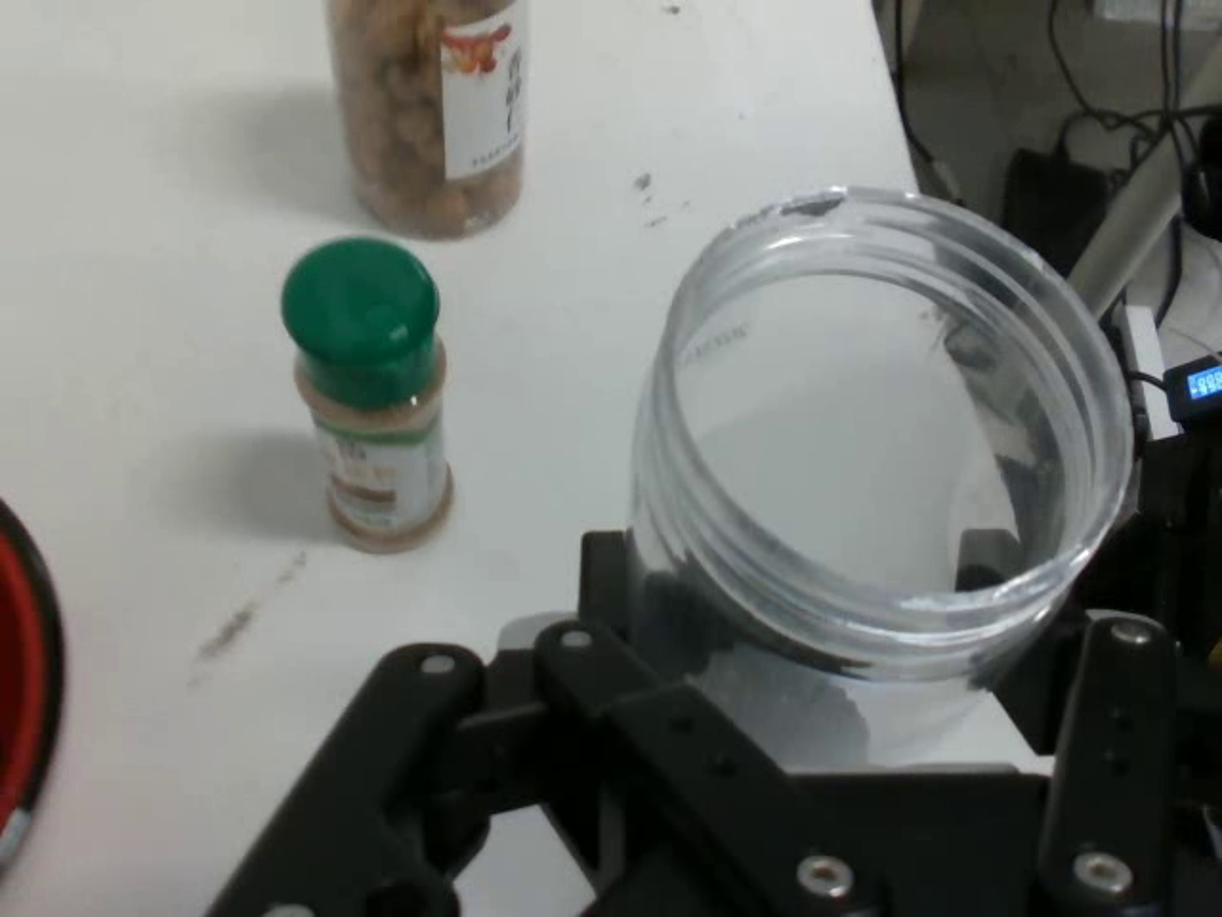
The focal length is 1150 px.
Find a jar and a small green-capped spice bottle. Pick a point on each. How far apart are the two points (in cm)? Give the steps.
Jar: at (430, 71), depth ≈ 34.7 cm
Small green-capped spice bottle: at (358, 300), depth ≈ 26.7 cm
Offset across the image ≈ 7.9 cm
Depth offset = 34.7 − 26.7 = 8.0 cm
Distance = √(offset across the image² + depth offset²) = √(7.9² + 8.0²) = 11.2 cm
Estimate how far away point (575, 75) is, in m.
0.457
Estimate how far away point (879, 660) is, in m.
0.150
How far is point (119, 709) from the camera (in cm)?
31.7
